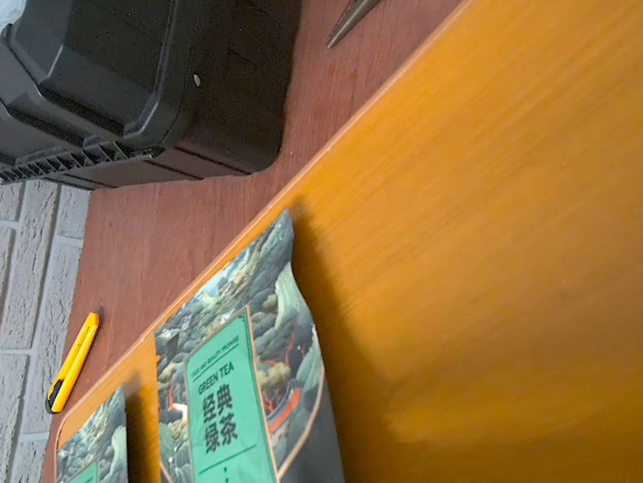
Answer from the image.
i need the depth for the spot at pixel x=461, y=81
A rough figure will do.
11 centimetres
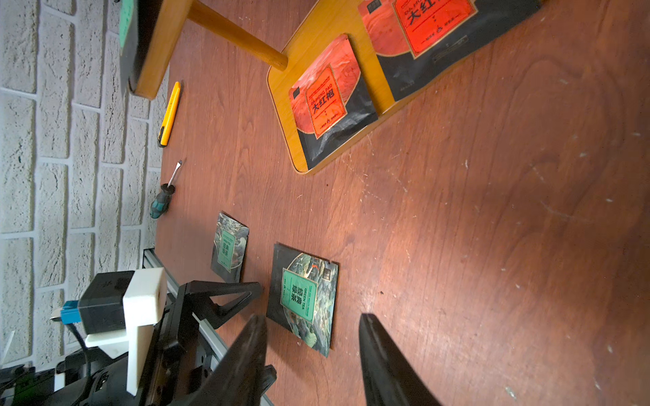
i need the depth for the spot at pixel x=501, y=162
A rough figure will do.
14 centimetres
